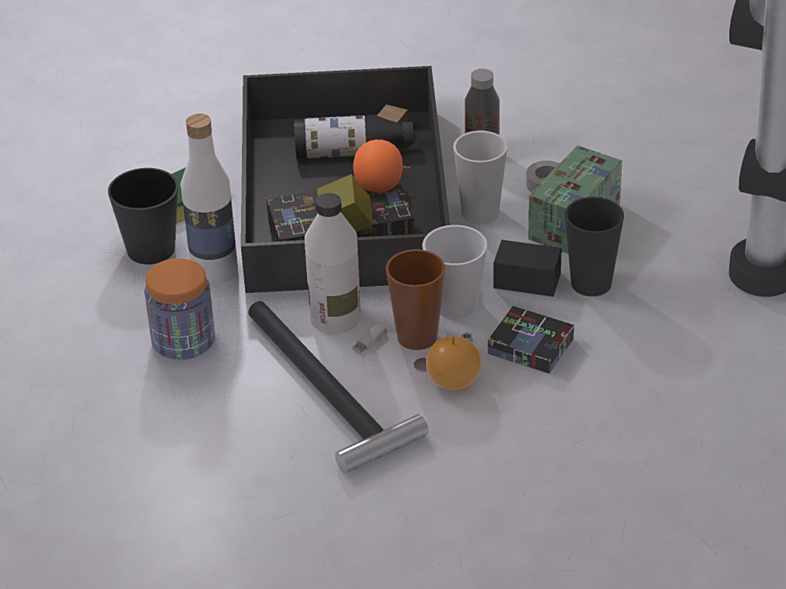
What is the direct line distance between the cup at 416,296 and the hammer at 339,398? 0.15 meters
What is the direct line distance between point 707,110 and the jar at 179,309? 0.86 meters
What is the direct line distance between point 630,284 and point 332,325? 0.38 meters
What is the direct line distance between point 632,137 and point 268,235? 0.53 meters
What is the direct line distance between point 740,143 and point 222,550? 0.99 meters
